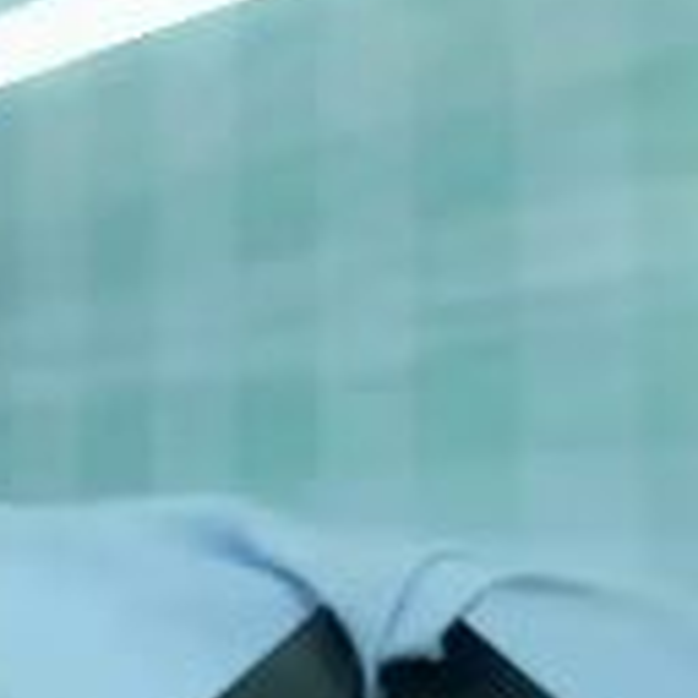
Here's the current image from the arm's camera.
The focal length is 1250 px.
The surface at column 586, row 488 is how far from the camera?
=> Roughly 39 cm.
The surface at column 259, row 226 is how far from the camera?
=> Roughly 48 cm.
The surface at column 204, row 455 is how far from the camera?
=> Roughly 47 cm.
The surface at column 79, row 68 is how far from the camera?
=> Roughly 55 cm.
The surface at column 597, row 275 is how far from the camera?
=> Roughly 40 cm.
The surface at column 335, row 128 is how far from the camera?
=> Roughly 46 cm.
